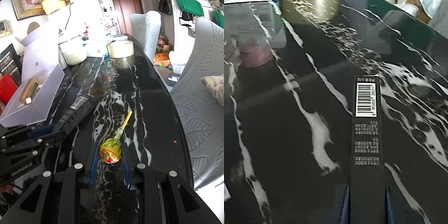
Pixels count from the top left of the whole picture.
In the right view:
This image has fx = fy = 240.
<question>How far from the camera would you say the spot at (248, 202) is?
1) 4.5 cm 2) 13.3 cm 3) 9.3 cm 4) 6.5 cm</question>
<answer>2) 13.3 cm</answer>
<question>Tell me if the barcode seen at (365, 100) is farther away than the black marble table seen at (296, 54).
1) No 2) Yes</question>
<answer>1) No</answer>
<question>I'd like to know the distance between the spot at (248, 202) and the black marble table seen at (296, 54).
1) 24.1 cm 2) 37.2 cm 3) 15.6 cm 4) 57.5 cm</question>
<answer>3) 15.6 cm</answer>
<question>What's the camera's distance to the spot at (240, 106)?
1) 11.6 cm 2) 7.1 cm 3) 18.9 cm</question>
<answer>3) 18.9 cm</answer>
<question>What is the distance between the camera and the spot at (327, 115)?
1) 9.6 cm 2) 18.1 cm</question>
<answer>2) 18.1 cm</answer>
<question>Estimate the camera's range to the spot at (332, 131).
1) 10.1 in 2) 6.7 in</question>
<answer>2) 6.7 in</answer>
